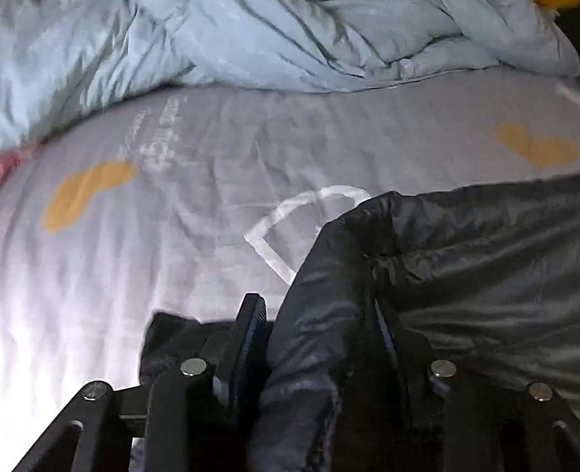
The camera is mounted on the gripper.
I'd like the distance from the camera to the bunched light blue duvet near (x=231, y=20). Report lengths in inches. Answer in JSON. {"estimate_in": 16.4}
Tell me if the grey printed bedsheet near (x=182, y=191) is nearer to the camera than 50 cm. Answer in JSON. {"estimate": true}
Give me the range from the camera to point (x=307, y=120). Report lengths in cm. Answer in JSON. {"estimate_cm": 43.7}
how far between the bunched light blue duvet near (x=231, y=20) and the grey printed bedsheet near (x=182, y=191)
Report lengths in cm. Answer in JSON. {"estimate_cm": 27.5}
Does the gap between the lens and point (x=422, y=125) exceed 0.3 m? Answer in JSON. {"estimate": true}
